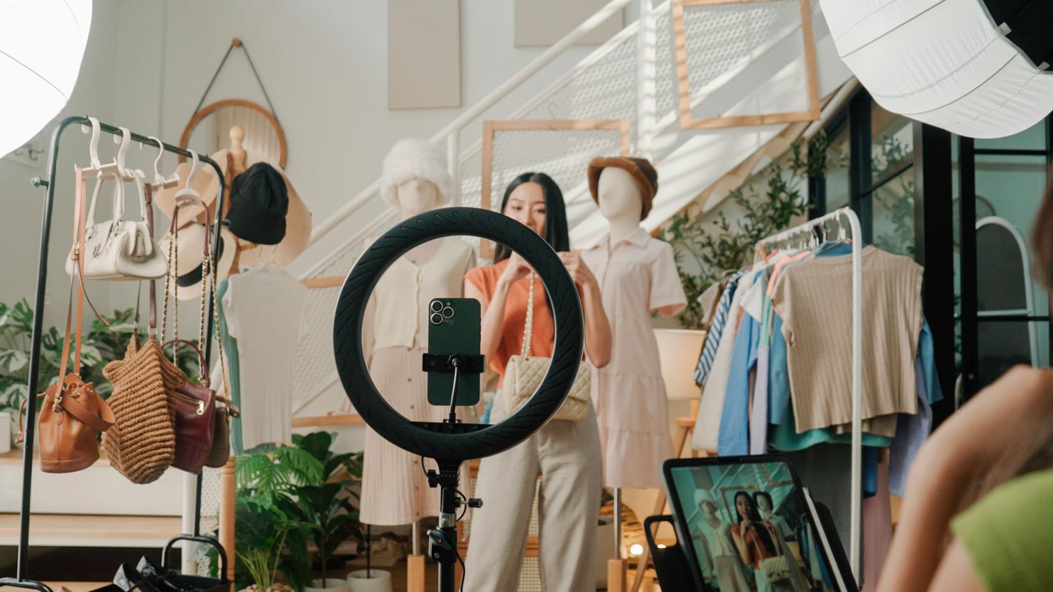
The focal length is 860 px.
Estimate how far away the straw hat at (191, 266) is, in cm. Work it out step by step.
Endpoints: (167, 277), (236, 242)
Actual size ≈ 25.1 cm
Size in the image = √((236 - 167)² + (277 - 242)²) = 77 px
Depth = focal length · actual size / size in the image = 860 · 25.1 / 77 = 280.3 cm
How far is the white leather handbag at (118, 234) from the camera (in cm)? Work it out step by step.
Endpoints: (117, 165), (117, 281)
Actual size ≈ 30.1 cm
Size in the image = 281 - 165 = 116 px
Depth = focal length · actual size / size in the image = 860 · 30.1 / 116 = 223.2 cm
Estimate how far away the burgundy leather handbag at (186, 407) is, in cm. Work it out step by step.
Endpoints: (186, 339), (196, 474)
Actual size ≈ 33.6 cm
Size in the image = √((196 - 186)² + (474 - 339)²) = 135 px
Depth = focal length · actual size / size in the image = 860 · 33.6 / 135 = 214.0 cm
